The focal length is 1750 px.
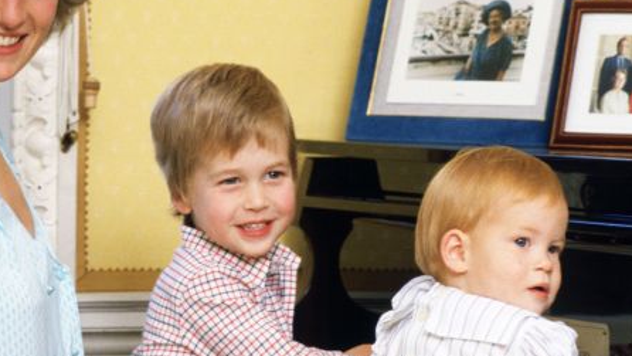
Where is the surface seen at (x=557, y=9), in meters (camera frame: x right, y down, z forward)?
(0.43, -0.30, 3.14)

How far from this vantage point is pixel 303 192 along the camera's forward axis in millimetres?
3142

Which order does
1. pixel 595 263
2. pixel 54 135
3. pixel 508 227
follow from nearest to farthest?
pixel 508 227 < pixel 595 263 < pixel 54 135

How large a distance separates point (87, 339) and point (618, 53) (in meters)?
1.19

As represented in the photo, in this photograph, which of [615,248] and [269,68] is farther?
[269,68]

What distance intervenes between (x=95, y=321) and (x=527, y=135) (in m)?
0.94

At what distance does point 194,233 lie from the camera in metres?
2.47

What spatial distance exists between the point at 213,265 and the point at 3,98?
114 cm

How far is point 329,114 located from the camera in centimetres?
357

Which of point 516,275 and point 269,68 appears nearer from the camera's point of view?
point 516,275

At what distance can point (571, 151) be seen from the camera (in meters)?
2.96

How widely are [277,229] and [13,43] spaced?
0.50 metres

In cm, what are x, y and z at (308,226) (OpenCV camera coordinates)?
(-1, 9, 317)

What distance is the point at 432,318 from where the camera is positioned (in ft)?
7.43

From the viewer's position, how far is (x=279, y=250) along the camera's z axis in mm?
2529

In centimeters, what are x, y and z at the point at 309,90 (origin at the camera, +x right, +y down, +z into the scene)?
(-1, -18, 356)

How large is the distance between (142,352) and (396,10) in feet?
3.68

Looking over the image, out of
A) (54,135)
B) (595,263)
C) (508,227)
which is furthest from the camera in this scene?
(54,135)

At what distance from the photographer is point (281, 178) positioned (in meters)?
2.46

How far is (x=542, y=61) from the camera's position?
10.2 ft

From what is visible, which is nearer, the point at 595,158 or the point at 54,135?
the point at 595,158

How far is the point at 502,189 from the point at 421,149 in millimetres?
638

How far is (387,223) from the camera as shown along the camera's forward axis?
9.95 ft
